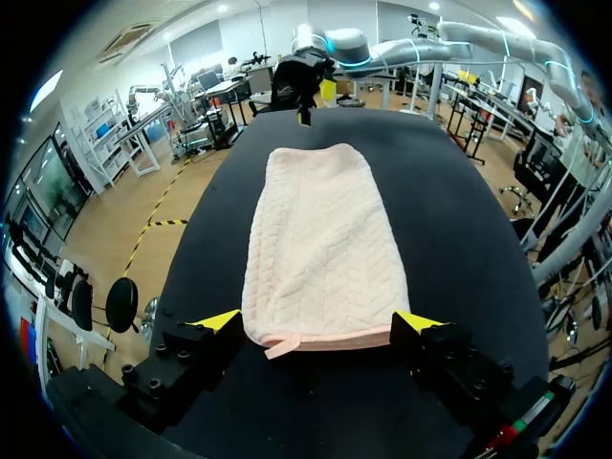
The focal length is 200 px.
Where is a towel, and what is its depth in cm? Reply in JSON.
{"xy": [326, 287], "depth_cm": 22.2}
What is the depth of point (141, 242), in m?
1.27
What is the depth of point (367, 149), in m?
0.44
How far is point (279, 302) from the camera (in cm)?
21.6
